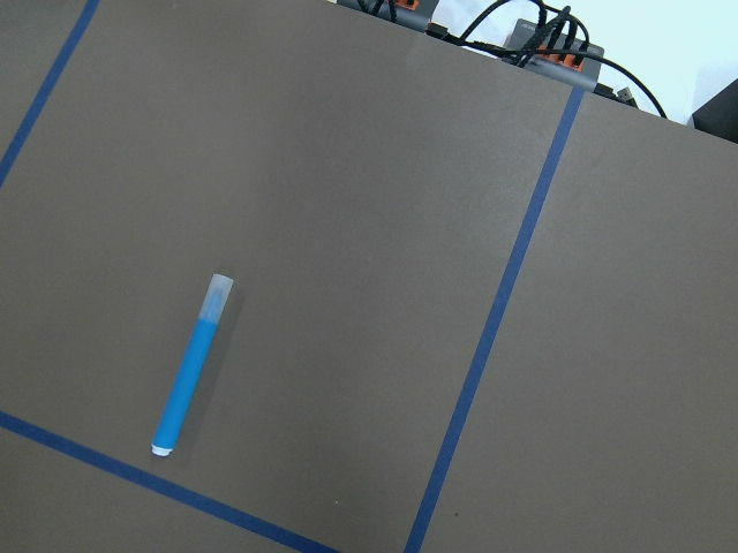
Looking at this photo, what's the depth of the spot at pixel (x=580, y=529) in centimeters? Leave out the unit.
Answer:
37.6
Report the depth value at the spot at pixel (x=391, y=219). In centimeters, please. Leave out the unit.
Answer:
41.4
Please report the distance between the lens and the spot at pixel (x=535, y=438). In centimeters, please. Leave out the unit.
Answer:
38.6
